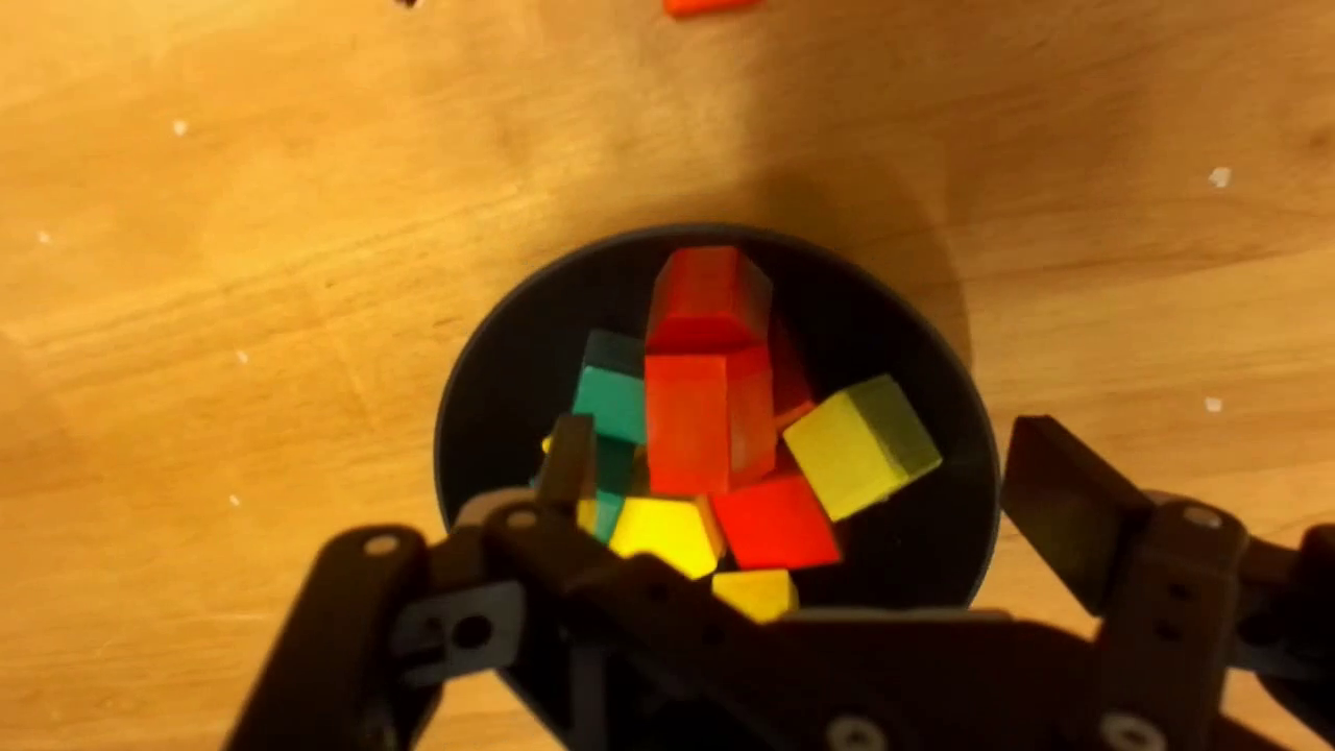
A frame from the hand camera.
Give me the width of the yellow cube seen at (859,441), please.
Around 1.6 inches
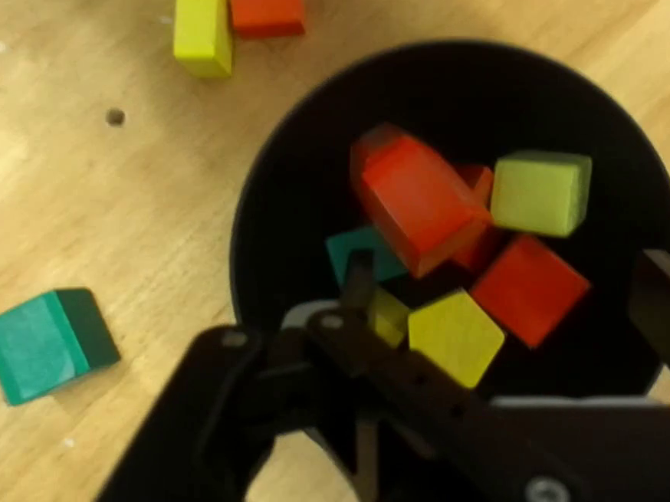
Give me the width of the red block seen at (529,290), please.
Around 1.4 inches
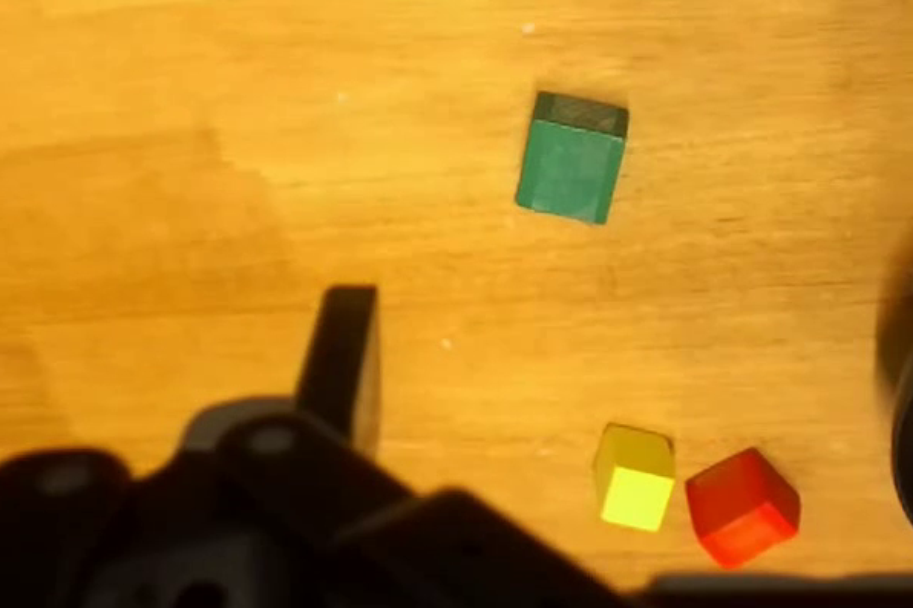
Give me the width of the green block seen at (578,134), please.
Around 1.4 inches
